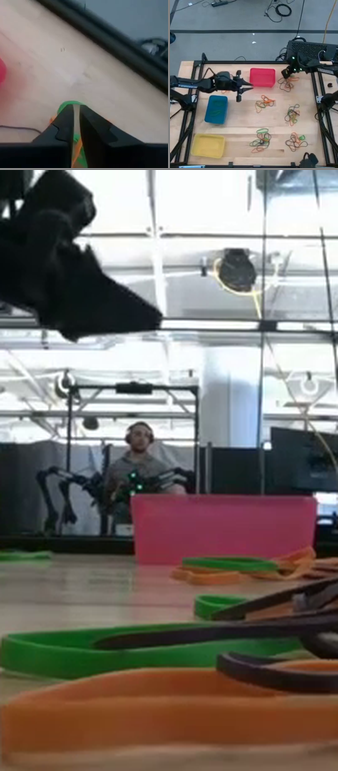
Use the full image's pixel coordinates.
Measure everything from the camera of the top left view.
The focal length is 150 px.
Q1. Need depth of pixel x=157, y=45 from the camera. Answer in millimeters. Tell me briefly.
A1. Seen from the camera, pixel x=157, y=45 lies at a depth of 189 mm.

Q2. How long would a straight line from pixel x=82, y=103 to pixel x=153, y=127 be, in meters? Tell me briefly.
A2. As the crow flies, pixel x=82, y=103 to pixel x=153, y=127 is 0.080 m.

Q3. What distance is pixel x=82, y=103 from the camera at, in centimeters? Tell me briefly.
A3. The estimated depth of pixel x=82, y=103 from the camera is 17.2 cm.

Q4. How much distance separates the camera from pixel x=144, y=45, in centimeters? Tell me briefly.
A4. In camera coordinates, pixel x=144, y=45 has a depth of 18.4 cm.

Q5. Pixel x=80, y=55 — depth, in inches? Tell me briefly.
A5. The depth of pixel x=80, y=55 is 7.3 in.

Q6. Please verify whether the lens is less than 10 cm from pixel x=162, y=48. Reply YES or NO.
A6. NO.

